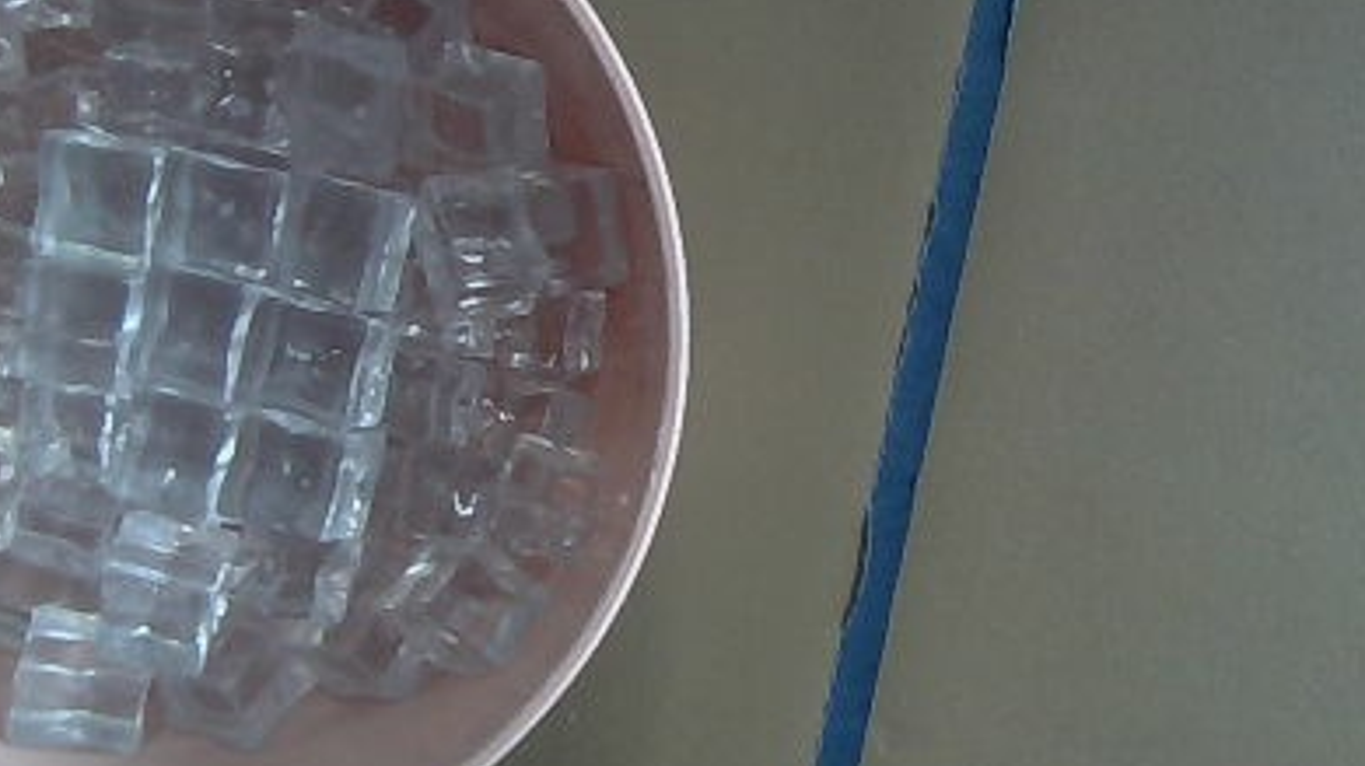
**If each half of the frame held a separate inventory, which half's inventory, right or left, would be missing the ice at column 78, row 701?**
Right

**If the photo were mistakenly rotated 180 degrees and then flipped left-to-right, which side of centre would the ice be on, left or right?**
Left

